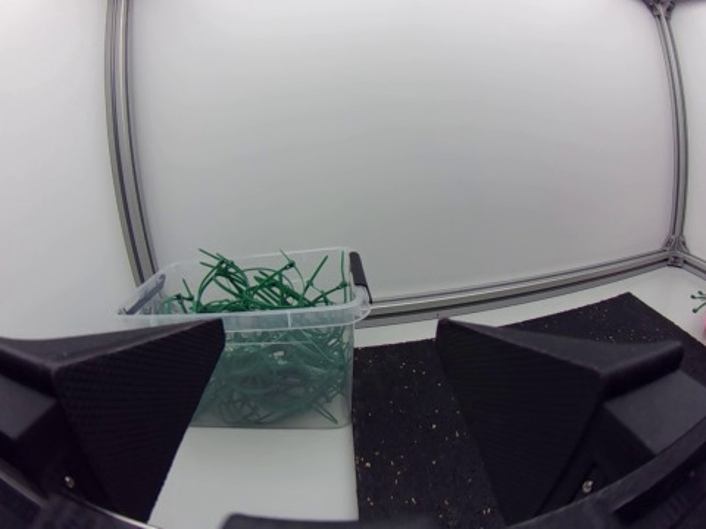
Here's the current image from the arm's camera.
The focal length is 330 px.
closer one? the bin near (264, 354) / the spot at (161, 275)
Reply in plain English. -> Between the bin near (264, 354) and the spot at (161, 275), the one that comes first in depth is the bin near (264, 354).
